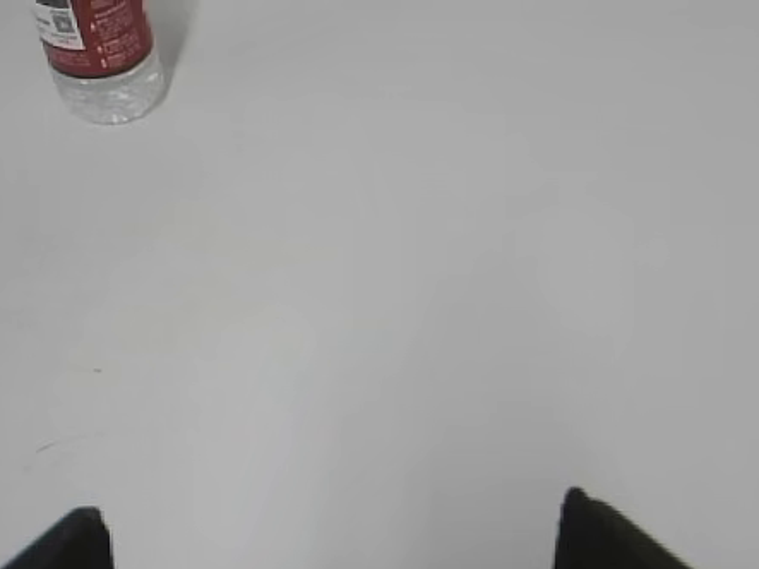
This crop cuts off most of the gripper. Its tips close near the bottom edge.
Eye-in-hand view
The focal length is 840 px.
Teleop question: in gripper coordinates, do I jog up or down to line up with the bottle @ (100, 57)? up
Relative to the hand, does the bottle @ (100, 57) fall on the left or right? left
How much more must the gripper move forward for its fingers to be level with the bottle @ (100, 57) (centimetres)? 40.1
